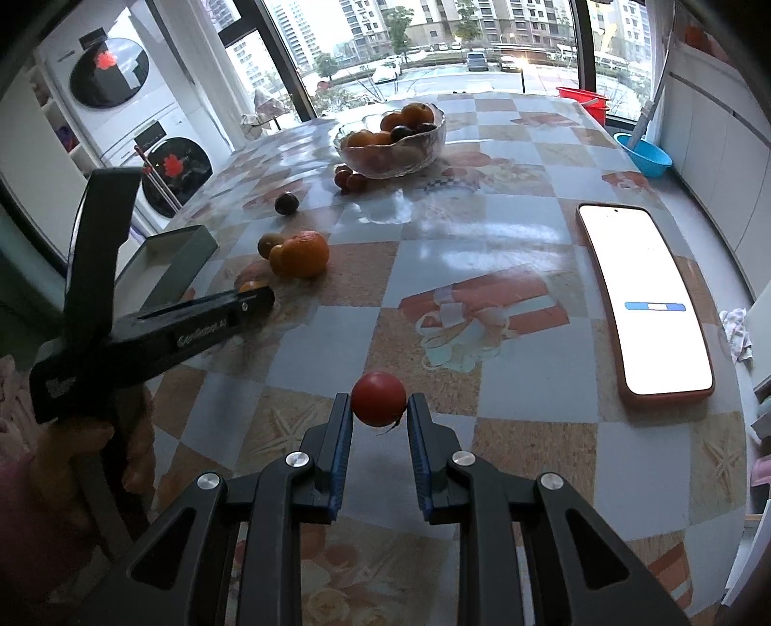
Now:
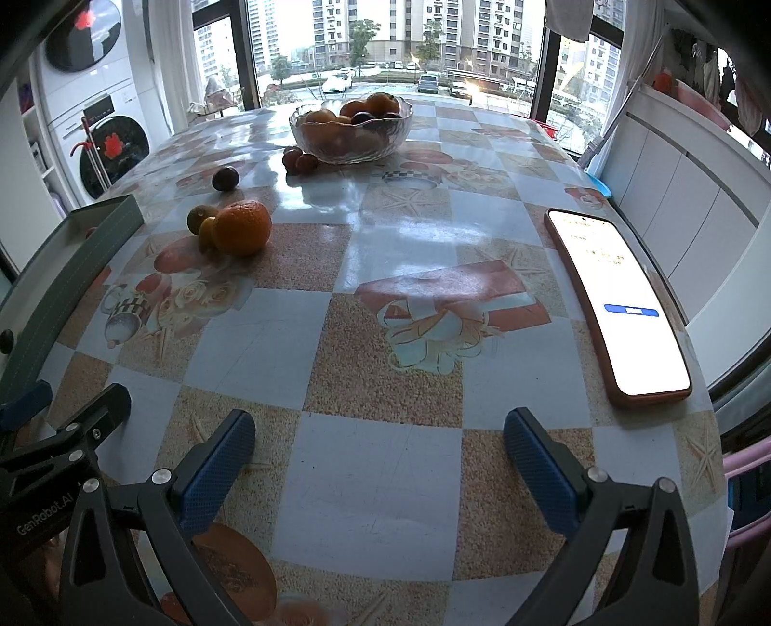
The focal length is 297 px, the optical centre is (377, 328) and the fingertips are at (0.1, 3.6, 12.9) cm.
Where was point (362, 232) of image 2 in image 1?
[406, 248]
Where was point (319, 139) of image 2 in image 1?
[363, 160]
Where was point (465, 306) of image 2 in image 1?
[489, 313]
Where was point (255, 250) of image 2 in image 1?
[318, 273]
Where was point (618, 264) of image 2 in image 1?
[647, 256]
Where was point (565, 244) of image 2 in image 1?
[592, 241]
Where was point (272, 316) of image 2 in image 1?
[334, 329]
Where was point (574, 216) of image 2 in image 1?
[605, 208]
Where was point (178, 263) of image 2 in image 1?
[255, 284]
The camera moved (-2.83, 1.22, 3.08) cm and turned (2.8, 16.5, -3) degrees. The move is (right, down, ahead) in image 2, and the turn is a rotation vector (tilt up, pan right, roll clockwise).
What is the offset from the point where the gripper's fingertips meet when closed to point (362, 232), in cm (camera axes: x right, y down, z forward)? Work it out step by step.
Match in image 1: (406, 248)
Lens distortion: small
Corrected for the turn = (406, 248) rotated by (-2.8, -16.5, 3) degrees = (324, 262)
Parallax in x = 324 - 362 = -38 px
Pixels from centre = 324 - 377 = -53 px
Depth = (focal length * move right - pixels from centre * move ahead) / parallax = (297 * (-2.83) - (-53) * 3.08) / (-38) = (-840.51 - (-163.24)) / (-38) = -677.27 / (-38) = 17.8 cm
Right of the camera ≈ -0.9 cm
Down from the camera ≈ -6.0 cm
From the fingertips = (right, down, depth) - fingertips = (-0.9, -6.0, 17.8) - (0.1, 3.6, 12.9) = (-1.0, -9.6, 4.9) cm
If I closed now, would that point be between the fingertips? no
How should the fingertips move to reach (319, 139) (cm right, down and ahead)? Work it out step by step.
Match in image 1: (363, 160)
Lens distortion: too large to triangulate
Depth by eye ≈ 21.9 cm
Right of the camera ≈ -5.1 cm
Down from the camera ≈ -16.6 cm
From the fingertips = (right, down, depth) - fingertips = (-5.1, -16.6, 21.9) - (0.1, 3.6, 12.9) = (-5.2, -20.2, 9.0) cm
If I closed now, would that point be between the fingertips? no
